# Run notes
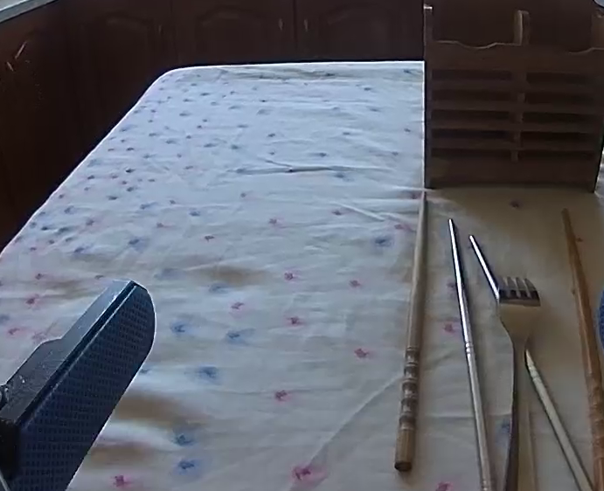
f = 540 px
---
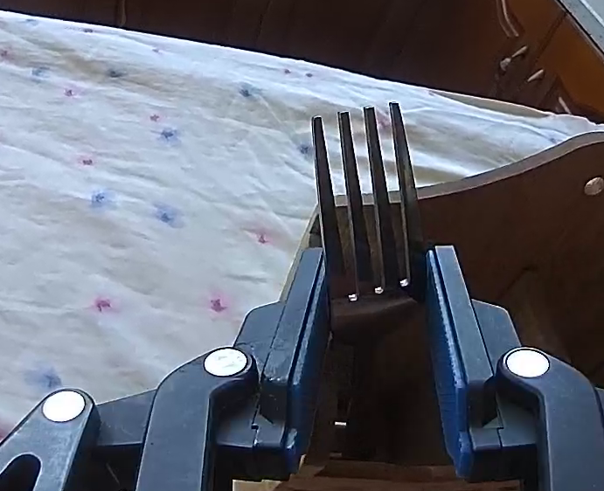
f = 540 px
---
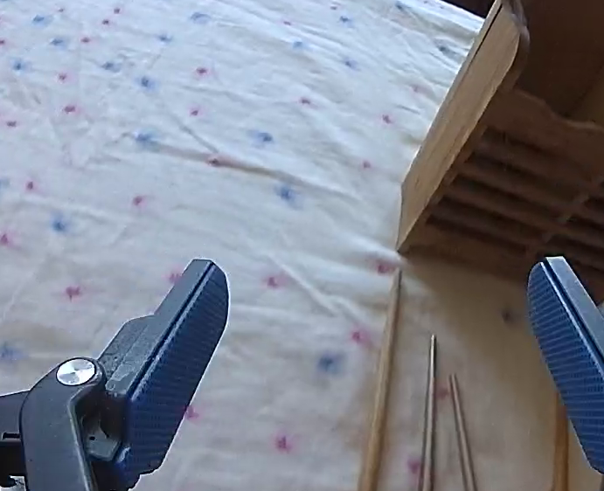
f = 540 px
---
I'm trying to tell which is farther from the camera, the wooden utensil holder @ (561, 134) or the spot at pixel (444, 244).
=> Probably the spot at pixel (444, 244).
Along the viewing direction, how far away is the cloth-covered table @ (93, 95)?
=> About 0.288 metres from the camera.
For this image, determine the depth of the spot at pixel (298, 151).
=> It's roughly 0.314 metres from the lens.
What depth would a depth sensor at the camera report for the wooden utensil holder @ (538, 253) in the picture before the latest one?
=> It's about 0.153 metres away.
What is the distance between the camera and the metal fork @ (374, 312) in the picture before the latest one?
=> About 0.125 metres.
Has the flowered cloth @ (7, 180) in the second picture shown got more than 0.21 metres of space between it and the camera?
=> yes
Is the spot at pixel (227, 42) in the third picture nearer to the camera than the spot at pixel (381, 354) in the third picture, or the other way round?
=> The spot at pixel (381, 354) in the third picture is the nearer one.
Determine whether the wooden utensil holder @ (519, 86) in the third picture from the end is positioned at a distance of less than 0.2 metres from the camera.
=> no
